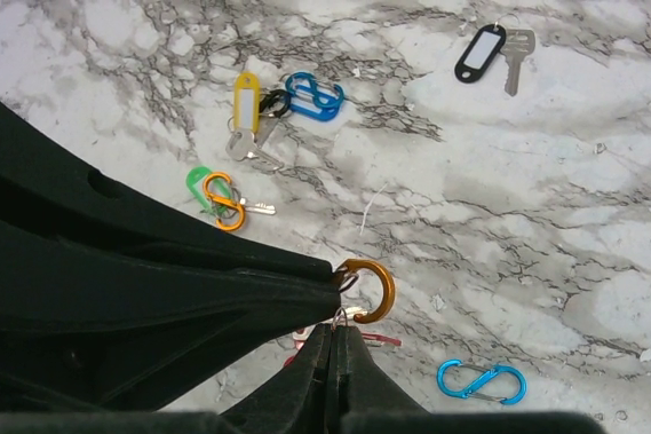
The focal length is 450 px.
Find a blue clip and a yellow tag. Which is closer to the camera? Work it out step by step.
Blue clip: at (499, 369), depth ≈ 26.9 cm
Yellow tag: at (247, 85), depth ≈ 34.6 cm
Comparison: 26.9 < 34.6
Answer: blue clip
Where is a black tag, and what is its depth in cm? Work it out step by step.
Position in the image: (484, 46)
Endpoints: (461, 81), (498, 26)
Size in the image = √((498 - 461)² + (81 - 26)²) = 66 px
True size ≈ 4.9 cm
Distance = focal length · true size / size in the image = 450 · 4.9 / 66 = 33.4 cm
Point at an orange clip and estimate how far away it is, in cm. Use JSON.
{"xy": [214, 199], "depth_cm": 34.1}
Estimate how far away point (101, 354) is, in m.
0.127
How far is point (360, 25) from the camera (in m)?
0.359
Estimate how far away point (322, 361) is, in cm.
10.7
